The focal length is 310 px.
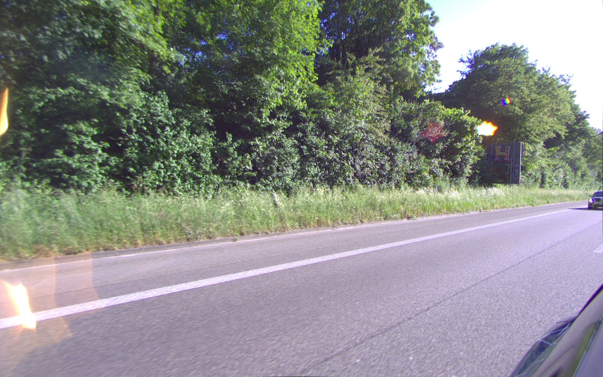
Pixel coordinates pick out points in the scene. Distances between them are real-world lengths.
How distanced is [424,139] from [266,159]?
44.8 ft

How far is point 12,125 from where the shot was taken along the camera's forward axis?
8632 mm

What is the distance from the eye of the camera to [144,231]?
740cm

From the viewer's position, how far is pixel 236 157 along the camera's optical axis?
43.0ft

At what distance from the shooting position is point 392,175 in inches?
772

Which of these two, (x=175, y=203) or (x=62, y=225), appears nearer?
(x=62, y=225)

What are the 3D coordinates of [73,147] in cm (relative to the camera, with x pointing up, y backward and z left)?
(110, -943, 679)

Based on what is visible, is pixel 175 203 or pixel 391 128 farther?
pixel 391 128

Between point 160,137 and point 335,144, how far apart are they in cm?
891

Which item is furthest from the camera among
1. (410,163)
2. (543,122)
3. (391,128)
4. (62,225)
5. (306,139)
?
(543,122)

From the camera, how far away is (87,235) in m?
6.57

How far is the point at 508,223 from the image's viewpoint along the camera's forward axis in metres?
12.9

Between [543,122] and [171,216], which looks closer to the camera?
[171,216]

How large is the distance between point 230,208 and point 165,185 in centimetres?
330

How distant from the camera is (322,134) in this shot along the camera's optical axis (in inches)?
623

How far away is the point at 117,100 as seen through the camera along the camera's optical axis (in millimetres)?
8617

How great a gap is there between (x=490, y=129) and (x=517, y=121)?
12.3ft

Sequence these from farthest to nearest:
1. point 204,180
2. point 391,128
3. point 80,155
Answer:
point 391,128, point 204,180, point 80,155

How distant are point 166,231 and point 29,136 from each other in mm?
5512

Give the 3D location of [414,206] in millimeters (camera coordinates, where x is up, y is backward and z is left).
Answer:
(-976, -14849, -5560)

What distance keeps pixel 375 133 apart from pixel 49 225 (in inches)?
604

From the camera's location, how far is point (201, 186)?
11.8m

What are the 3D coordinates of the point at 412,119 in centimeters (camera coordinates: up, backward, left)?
(441, -2183, -805)
